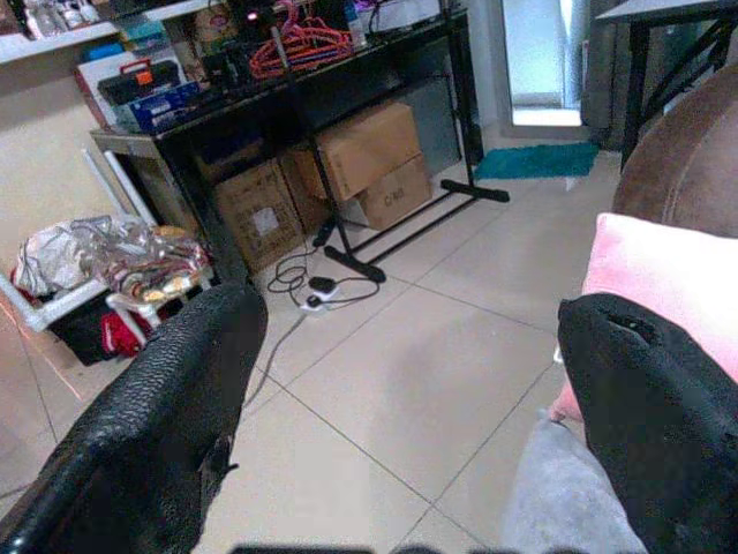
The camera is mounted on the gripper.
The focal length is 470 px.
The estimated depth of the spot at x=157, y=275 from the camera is 1430 mm.
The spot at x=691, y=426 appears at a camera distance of 63 mm.
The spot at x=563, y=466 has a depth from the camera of 559 mm.
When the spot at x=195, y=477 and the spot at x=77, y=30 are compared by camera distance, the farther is the spot at x=77, y=30.
